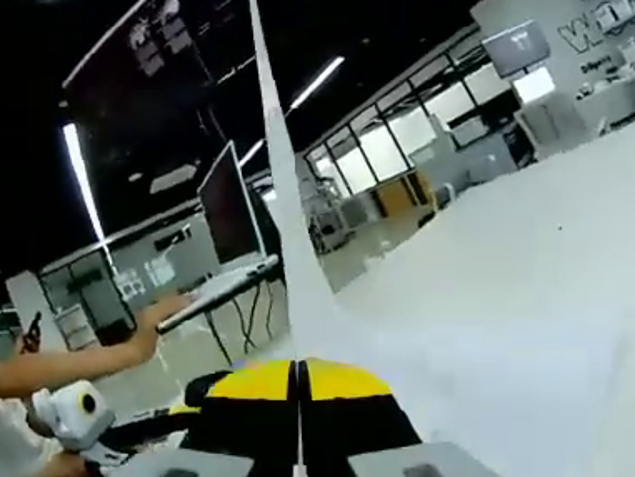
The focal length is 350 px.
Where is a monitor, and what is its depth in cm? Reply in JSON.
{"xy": [222, 192], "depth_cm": 78.3}
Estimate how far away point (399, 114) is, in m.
5.25
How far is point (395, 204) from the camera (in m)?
5.60
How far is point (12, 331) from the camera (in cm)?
460.2
